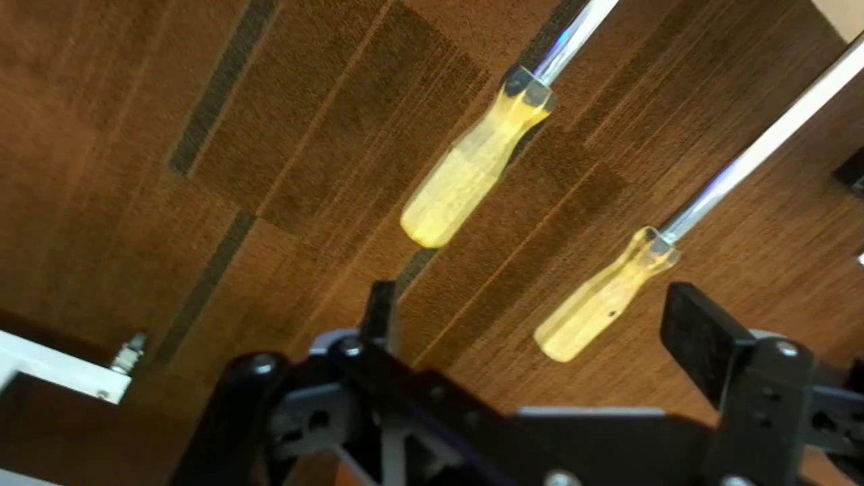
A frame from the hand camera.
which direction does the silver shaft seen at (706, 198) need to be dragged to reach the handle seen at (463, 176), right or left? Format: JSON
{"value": "left"}
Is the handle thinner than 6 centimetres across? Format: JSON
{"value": true}
